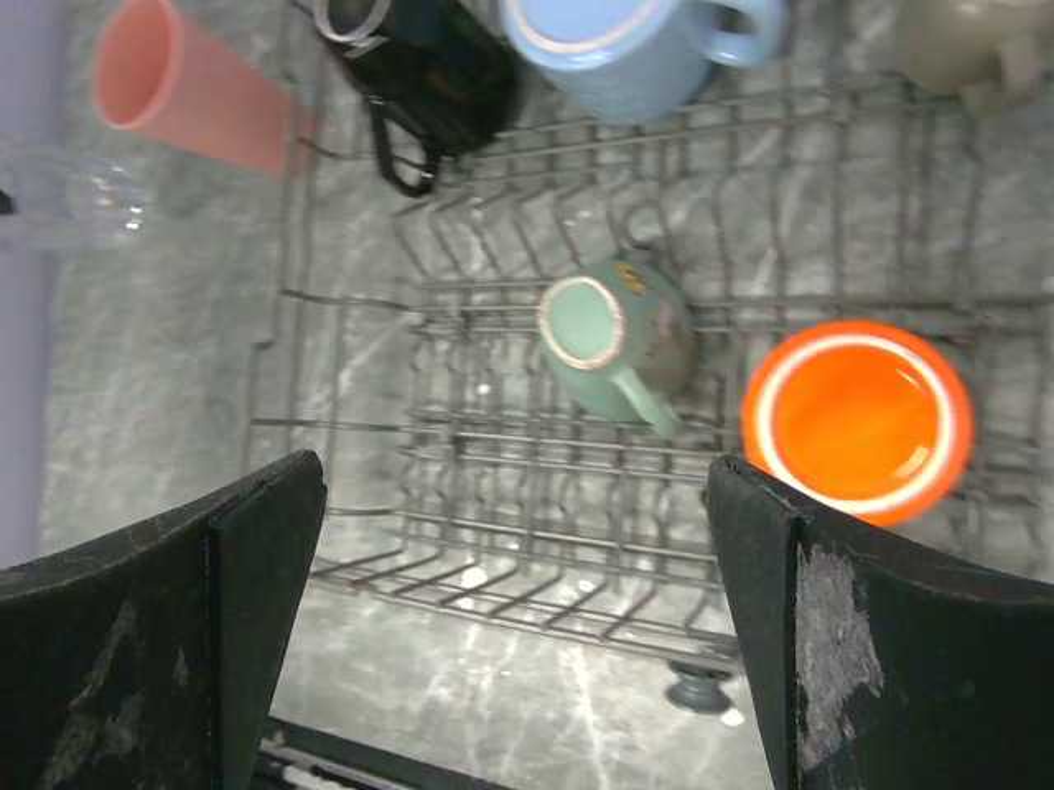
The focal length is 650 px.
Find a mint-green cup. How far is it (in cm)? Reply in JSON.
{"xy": [601, 329], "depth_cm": 32.3}
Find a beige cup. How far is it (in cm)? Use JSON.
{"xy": [972, 41], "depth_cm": 28.4}
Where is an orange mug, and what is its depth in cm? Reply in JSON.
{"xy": [858, 418], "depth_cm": 25.3}
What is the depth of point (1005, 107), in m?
0.30
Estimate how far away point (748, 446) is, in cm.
27.1
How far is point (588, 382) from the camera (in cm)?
33.7
